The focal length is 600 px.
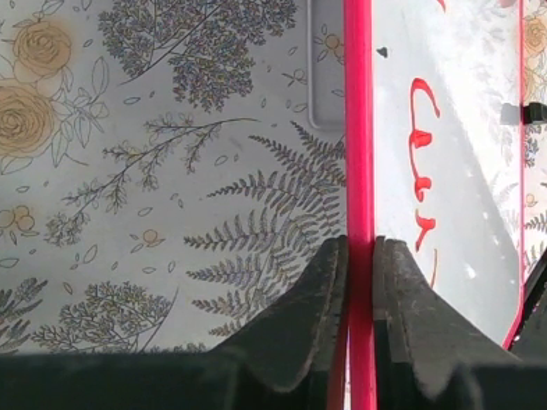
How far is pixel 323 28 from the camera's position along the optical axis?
377 millimetres

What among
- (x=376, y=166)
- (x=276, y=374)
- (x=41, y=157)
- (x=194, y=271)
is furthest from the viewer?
(x=194, y=271)

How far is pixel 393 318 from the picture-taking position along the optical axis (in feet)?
0.293

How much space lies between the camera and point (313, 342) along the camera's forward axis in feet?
0.270

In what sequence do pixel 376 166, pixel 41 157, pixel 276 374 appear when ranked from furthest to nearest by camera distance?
pixel 41 157
pixel 376 166
pixel 276 374

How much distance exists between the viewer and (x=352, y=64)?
5.45 inches

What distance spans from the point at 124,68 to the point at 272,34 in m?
0.088

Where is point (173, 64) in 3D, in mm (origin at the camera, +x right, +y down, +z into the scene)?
(-56, -81, 353)

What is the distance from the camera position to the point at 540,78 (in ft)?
1.410

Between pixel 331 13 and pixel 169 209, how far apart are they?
0.159 m

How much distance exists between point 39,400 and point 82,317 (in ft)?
1.082

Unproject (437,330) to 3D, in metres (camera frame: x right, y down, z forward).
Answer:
(0.024, 0.018, 0.084)

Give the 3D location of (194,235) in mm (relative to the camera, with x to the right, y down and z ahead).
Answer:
(-44, 17, 363)

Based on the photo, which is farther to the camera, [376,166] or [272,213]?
[272,213]

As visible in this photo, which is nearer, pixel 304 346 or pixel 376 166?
pixel 304 346

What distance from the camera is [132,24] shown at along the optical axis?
34.6 cm

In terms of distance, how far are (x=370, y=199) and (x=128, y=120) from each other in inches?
9.30

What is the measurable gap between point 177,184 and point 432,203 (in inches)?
7.68

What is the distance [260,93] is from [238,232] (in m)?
0.085

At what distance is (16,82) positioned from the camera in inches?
13.07

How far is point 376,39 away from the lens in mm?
144

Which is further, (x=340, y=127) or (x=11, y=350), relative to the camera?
(x=340, y=127)

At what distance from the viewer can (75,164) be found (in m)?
0.343
